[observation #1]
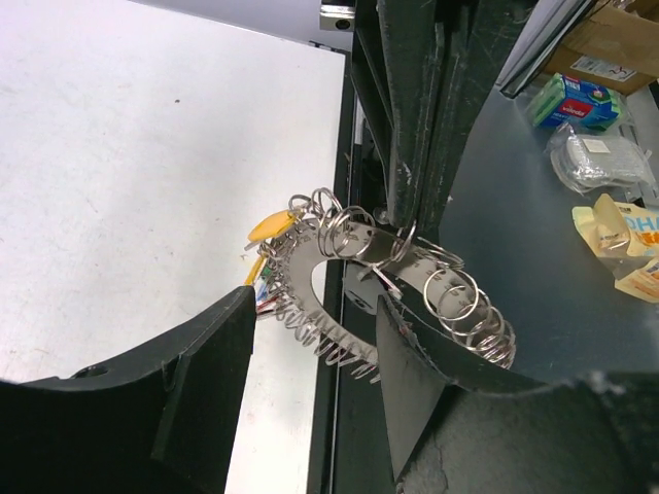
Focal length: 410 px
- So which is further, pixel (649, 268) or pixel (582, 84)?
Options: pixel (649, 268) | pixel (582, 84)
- pixel (582, 84)
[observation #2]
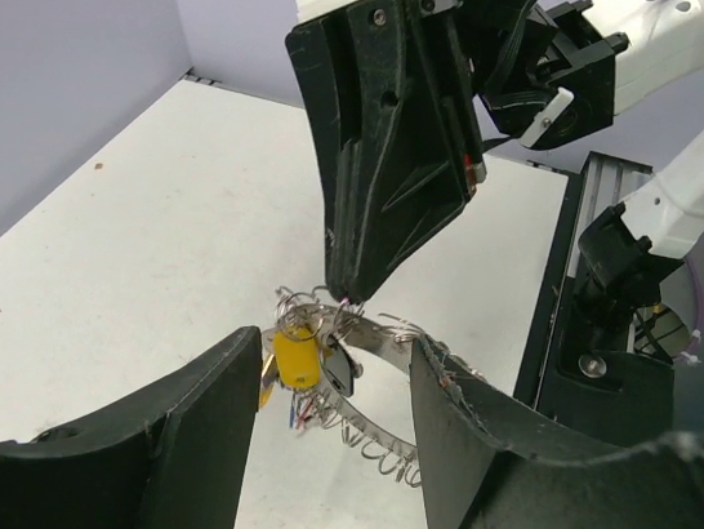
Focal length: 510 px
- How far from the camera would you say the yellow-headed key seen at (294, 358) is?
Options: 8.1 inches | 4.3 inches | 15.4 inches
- 8.1 inches
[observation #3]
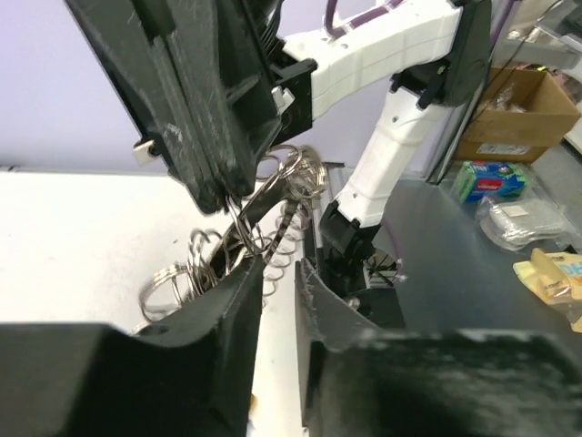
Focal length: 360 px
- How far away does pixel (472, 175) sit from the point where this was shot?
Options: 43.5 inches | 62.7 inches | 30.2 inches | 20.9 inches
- 30.2 inches
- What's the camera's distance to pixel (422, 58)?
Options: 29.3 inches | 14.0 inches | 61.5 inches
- 14.0 inches
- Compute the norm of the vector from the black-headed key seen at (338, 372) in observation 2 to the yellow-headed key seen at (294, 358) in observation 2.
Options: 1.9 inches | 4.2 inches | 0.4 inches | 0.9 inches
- 0.9 inches
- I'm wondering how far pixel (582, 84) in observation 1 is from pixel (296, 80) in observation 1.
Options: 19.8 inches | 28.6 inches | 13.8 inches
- 19.8 inches
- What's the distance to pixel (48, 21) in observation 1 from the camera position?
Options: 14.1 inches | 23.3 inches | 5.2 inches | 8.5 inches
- 23.3 inches
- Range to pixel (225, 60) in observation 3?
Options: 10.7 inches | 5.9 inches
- 5.9 inches
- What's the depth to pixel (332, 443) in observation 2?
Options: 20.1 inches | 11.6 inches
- 20.1 inches
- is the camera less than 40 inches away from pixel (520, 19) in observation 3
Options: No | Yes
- Yes
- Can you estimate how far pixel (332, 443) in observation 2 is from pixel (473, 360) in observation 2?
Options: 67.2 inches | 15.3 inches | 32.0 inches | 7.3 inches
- 7.3 inches
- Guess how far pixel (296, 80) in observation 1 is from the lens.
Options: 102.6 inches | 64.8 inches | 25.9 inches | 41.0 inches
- 25.9 inches
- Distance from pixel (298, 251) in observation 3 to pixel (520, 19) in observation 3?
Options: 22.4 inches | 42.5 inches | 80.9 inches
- 22.4 inches
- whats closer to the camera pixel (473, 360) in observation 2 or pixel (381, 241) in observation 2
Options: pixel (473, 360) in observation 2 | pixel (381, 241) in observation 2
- pixel (381, 241) in observation 2
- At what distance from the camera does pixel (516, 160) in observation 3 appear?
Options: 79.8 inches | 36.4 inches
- 36.4 inches
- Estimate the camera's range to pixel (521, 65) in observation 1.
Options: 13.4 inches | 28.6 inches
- 28.6 inches
